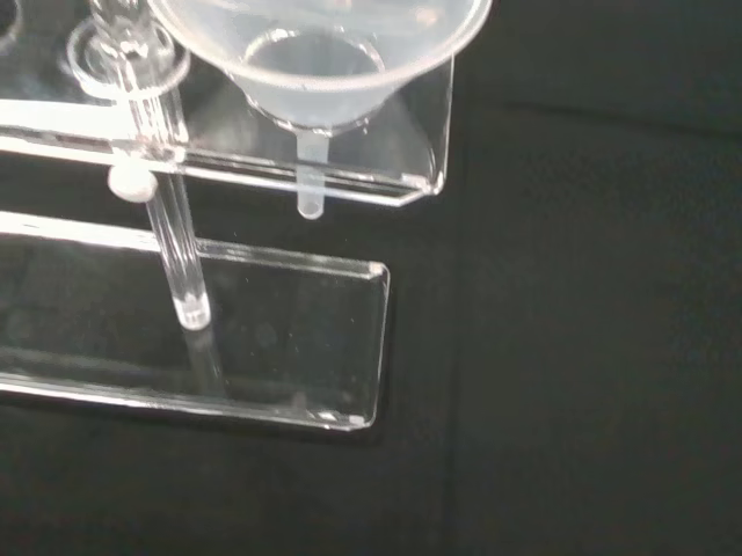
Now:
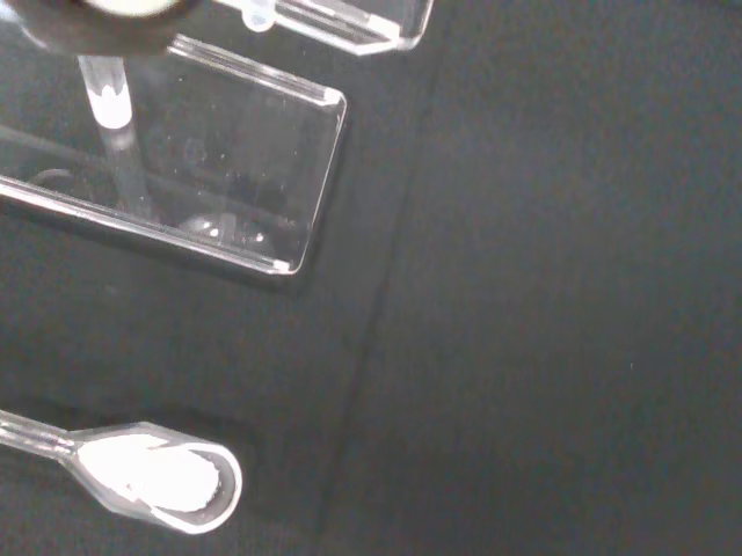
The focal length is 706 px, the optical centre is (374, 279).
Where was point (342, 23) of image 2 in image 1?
[381, 185]
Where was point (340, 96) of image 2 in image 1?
[382, 267]
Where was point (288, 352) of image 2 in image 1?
[377, 502]
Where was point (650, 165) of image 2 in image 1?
[673, 275]
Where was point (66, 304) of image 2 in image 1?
[172, 489]
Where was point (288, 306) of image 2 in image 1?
[369, 458]
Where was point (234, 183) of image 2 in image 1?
[304, 356]
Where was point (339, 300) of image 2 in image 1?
[415, 445]
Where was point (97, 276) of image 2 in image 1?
[196, 459]
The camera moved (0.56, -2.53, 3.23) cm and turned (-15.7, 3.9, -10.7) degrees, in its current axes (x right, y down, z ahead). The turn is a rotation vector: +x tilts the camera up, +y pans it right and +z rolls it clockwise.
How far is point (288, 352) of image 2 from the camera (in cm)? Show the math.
Same point in image 1: (377, 502)
Lens distortion: small
With the camera's turn undone = (377, 502) rotated by (15.7, -3.9, 10.7) degrees = (308, 295)
Disparity in y = 295 - 352 = -57 px
Pixels from centre = 295 - 279 = 16 px
Depth = (focal length · move down - pixels from centre · move ahead) / disparity = (706 · (-2.53) - 16 · 3.23) / (-57) = (-1786.18 - 51.68) / (-57) = -1837.86 / (-57) = 32.2 cm
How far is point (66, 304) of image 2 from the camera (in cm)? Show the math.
Same point in image 1: (172, 489)
Lens distortion: small
With the camera's turn undone = (172, 489) rotated by (15.7, -3.9, 10.7) degrees = (110, 249)
Disparity in y = 249 - 304 = -55 px
Pixels from centre = 249 - 279 = -30 px
Depth = (focal length · move down - pixels from centre · move ahead) / disparity = (706 · (-2.53) - (-30) · 3.23) / (-55) = (-1786.18 - (-96.9)) / (-55) = -1689.28 / (-55) = 30.7 cm
